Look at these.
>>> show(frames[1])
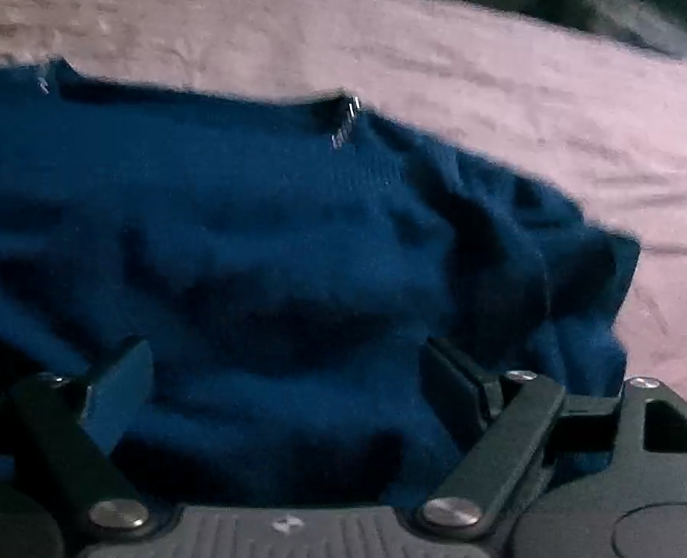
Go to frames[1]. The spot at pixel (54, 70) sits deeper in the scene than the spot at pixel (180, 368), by 12.8 centimeters.
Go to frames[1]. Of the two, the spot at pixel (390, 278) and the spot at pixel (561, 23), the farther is the spot at pixel (561, 23).
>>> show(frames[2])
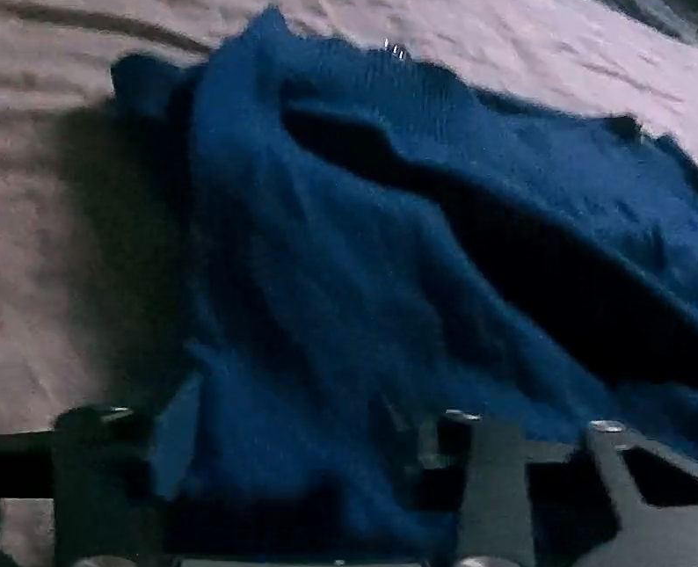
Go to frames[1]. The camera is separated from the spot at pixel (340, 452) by 15.0 centimeters.
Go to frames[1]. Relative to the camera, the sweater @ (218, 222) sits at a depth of 19.9 centimeters.
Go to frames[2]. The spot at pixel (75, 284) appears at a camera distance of 18.4 centimeters.
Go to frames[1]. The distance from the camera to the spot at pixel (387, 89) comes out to 35.7 centimeters.
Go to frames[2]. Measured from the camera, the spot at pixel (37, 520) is 13.3 centimeters away.
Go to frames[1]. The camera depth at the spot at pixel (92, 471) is 6.4 centimeters.
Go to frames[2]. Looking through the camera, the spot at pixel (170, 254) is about 20.7 centimeters away.
